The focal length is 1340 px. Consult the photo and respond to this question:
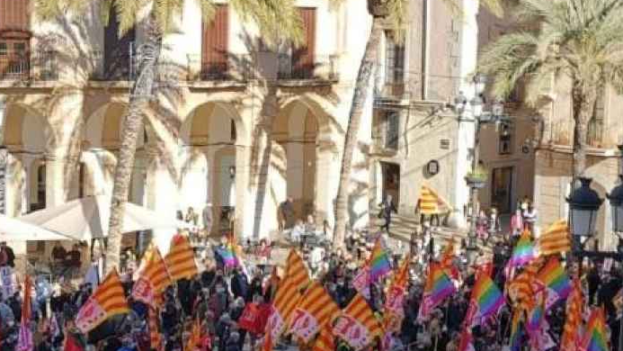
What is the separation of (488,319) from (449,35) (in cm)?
2374

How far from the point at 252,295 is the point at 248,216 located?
1626cm

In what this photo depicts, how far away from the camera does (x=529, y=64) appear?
36.5m

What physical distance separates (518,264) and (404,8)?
11440 mm

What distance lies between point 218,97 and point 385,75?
9559 mm

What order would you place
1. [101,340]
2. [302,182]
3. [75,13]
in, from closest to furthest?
[101,340] < [75,13] < [302,182]

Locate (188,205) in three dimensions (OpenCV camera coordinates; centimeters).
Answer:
(-359, 88, 3901)

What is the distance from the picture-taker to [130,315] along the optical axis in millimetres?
23172

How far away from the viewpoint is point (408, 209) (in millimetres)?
45787

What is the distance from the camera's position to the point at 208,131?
40471 millimetres

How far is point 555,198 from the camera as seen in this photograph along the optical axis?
135 feet

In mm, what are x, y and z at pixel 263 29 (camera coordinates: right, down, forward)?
(-1056, -3223, 29826)

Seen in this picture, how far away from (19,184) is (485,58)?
43.6 feet

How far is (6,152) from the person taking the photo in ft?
110

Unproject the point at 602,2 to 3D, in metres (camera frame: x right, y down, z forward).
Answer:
(7.89, -4.67, 36.66)

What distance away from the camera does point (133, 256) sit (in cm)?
3215

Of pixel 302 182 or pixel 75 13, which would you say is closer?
pixel 75 13

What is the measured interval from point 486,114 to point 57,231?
14078 millimetres

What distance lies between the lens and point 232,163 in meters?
41.4

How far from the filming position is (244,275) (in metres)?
26.9

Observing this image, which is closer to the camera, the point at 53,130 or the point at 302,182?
the point at 53,130

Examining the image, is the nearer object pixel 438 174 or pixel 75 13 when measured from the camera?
pixel 75 13

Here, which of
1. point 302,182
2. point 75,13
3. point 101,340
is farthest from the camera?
point 302,182
